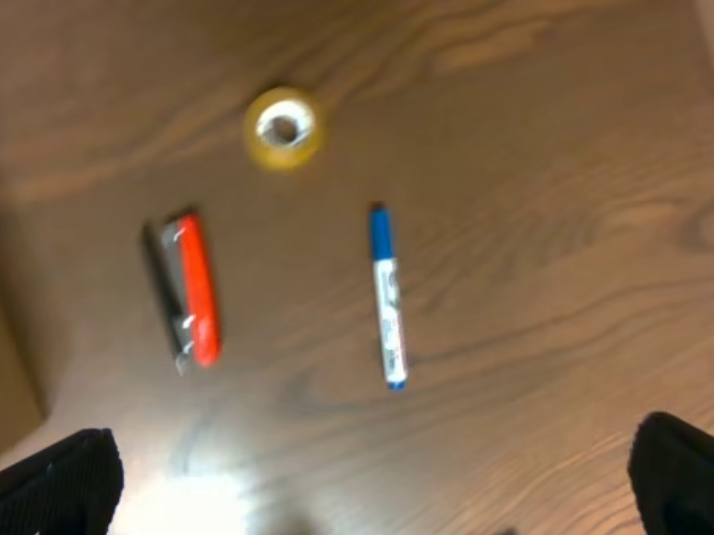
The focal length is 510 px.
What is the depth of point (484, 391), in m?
0.43
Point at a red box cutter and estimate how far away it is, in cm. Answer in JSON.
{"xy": [179, 259], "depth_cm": 37.3}
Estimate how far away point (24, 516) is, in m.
0.07
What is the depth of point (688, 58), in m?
0.47
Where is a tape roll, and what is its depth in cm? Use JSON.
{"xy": [283, 126], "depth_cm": 38.8}
